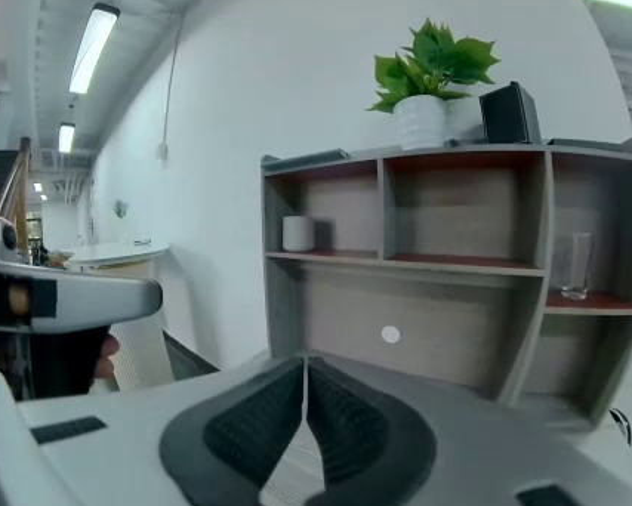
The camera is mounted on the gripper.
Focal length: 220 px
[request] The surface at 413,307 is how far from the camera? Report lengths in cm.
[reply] 54 cm
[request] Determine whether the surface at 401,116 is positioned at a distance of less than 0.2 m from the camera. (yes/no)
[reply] no
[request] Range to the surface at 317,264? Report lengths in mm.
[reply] 670 mm
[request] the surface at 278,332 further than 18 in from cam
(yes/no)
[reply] yes
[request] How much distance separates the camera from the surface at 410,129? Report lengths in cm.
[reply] 38 cm
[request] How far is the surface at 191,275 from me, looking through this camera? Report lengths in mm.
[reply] 1111 mm
